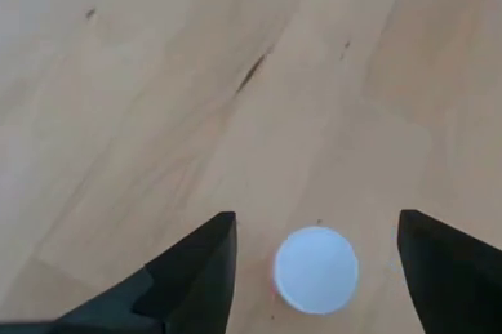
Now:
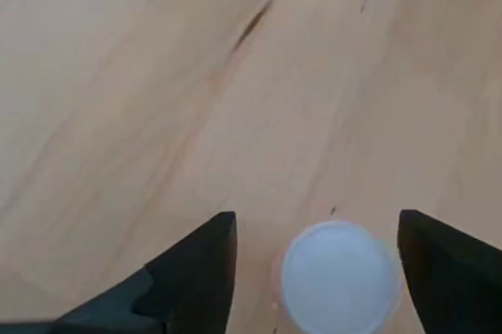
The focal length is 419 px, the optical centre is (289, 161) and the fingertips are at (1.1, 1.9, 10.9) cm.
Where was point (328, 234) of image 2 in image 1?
[310, 235]
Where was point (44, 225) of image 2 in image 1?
[89, 233]
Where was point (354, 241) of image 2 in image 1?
[330, 241]
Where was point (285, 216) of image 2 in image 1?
[280, 223]
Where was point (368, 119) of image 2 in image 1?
[346, 146]
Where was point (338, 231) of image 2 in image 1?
[318, 233]
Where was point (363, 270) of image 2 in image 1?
[338, 263]
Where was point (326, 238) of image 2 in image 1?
[308, 239]
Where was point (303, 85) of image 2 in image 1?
[294, 119]
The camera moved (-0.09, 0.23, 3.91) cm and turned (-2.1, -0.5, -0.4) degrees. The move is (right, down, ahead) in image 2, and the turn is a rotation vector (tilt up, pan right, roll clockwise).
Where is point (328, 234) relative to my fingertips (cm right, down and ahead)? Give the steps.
In image 1: (310, 235)
Lens distortion: small
With the camera's turn undone = (310, 235) rotated by (2.1, 0.5, 0.4) degrees = (313, 219)
Parallax in x = 313 − 328 = -15 px
Pixels from centre = 313 − 289 = 24 px
Depth = (focal length × move right − pixels from centre × move ahead) / parallax = (419 × (-0.09) − 24 × 3.91) / (-15) = (-37.71 − 93.84) / (-15) = -131.55 / (-15) = 8.8 cm
Right of the camera = (x − centre x) × depth / focal length = (328 − 289) × 8.8 / 419 = 0.8 cm
Down from the camera = (y − centre y) × depth / focal length = (234 − 161) × 8.8 / 419 = 1.5 cm
From the fingertips = (right, down, depth) − fingertips = (0.8, 1.5, 8.8) − (1.1, 1.9, 10.9) = (-0.3, -0.4, -2.1) cm
Is that point where the fingertips would close? maybe
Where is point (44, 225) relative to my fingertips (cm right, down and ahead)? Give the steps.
In image 1: (89, 233)
Lens distortion: small
With the camera's turn undone = (89, 233) rotated by (2.1, 0.5, 0.4) degrees = (94, 216)
Parallax in x = 94 − 44 = 50 px
Pixels from centre = 94 − 289 = -195 px
Depth = (focal length × move right − pixels from centre × move ahead) / parallax = (419 × (-0.09) − (-195) × 3.91) / 50 = (-37.71 − (-762.45)) / 50 = 724.74 / 50 = 14.5 cm
Right of the camera = (x − centre x) × depth / focal length = (44 − 289) × 14.5 / 419 = -8.5 cm
Down from the camera = (y − centre y) × depth / focal length = (225 − 161) × 14.5 / 419 = 2.2 cm
From the fingertips = (right, down, depth) − fingertips = (-8.5, 2.2, 14.5) − (1.1, 1.9, 10.9) = (-9.6, 0.3, 3.6) cm
Is that point where the fingertips would close? no
